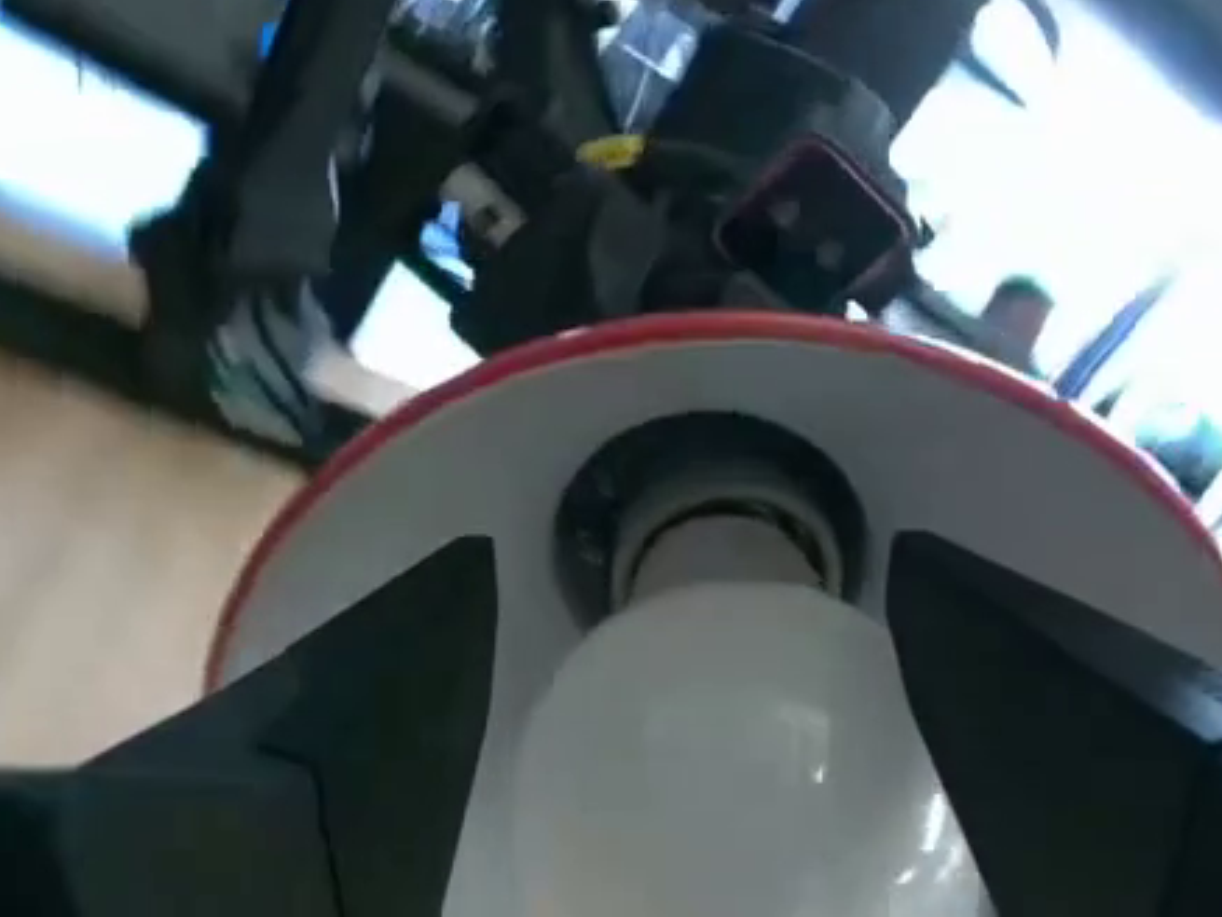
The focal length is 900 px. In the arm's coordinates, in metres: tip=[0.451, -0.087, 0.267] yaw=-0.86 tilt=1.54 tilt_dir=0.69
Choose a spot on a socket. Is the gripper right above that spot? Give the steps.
Socket: at (703, 515)
Where the gripper would land: (609, 682)
Gap right in the picture ≈ 0.005 m
Gap up in the picture ≈ 0.022 m
Picture right, in the arm's axes = (cos(yaw), sin(yaw)) = (cos(-0.86), sin(-0.86)) = (0.652, -0.758)
Picture up, in the arm's axes = (-sin(yaw), cos(yaw)) = (0.758, 0.652)
Move = gap right × picture right + gap up × picture up = 0.005 × (0.652, -0.758) + 0.022 × (0.758, 0.652) = (0.020, 0.011) m
Target = tip + move = (0.451, -0.087) + (0.020, 0.011) = (0.471, -0.076) m
Distance to move = √(0.020² + 0.011²) = 0.023 m
Lined up (within 0.02 m)? 0.023 ≥ 0.02, so no
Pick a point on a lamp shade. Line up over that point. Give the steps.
Lamp shade: at (725, 390)
Where the gripper would land: (609, 682)
Gap right in the picture ≈ -0.003 m
Gap up in the picture ≈ 0.024 m
Picture right, in the arm's axes = (cos(yaw), sin(yaw)) = (cos(-0.86), sin(-0.86)) = (0.652, -0.758)
Picture up, in the arm's axes = (-sin(yaw), cos(yaw)) = (0.758, 0.652)
Move = gap right × picture right + gap up × picture up = -0.003 × (0.652, -0.758) + 0.024 × (0.758, 0.652) = (0.016, 0.018) m
Target = tip + move = (0.451, -0.087) + (0.016, 0.018) = (0.467, -0.069) m
Distance to move = √(0.016² + 0.018²) = 0.024 m
Lined up already (within 0.02 m)? 0.024 ≥ 0.02, so no
